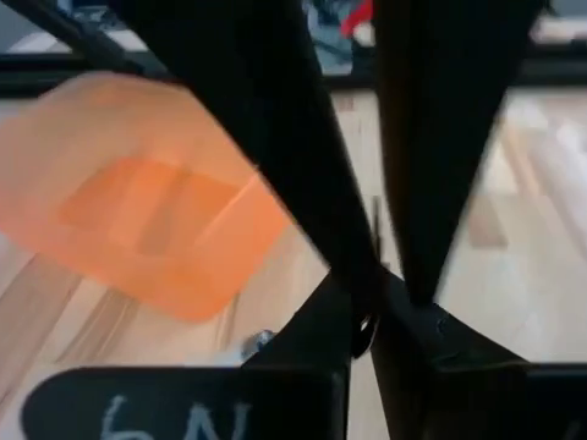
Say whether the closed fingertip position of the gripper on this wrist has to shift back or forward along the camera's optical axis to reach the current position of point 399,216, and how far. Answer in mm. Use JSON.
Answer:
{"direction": "back", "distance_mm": 56}

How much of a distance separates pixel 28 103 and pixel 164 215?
0.840 ft

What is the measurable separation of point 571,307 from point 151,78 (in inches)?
14.69

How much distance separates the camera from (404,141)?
45 millimetres

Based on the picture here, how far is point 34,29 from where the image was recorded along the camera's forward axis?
22.00 inches

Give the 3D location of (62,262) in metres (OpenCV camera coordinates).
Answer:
(-0.142, 0.026, 0.259)

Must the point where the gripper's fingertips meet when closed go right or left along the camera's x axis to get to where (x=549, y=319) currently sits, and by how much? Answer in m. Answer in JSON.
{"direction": "right", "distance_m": 0.118}

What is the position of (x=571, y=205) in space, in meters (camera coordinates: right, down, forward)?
(0.193, -0.010, 0.257)

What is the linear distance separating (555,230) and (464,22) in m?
0.26

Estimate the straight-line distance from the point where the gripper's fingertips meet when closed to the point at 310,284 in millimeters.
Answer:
130

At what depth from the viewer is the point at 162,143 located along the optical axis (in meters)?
0.32

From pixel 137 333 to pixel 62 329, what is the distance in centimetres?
4.2

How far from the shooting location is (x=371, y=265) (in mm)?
62

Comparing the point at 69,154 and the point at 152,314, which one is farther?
the point at 69,154

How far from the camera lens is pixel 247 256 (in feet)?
0.73

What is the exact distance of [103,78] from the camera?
1.009 ft

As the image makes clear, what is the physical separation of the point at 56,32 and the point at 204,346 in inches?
12.72

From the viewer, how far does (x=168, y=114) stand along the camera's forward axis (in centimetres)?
30.2

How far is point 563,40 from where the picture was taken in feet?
1.31

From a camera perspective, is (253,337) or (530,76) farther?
(530,76)

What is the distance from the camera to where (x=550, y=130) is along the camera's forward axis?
320 millimetres

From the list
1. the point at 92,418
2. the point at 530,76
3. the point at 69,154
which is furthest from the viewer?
the point at 530,76

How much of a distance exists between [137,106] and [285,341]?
29.3 cm

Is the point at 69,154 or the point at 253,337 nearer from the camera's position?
the point at 253,337

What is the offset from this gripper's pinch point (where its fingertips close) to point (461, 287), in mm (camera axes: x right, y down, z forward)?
(77, 22, 115)

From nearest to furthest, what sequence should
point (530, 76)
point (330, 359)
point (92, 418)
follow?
point (92, 418), point (330, 359), point (530, 76)

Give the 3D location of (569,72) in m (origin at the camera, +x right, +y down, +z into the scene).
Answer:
(0.268, -0.143, 0.358)
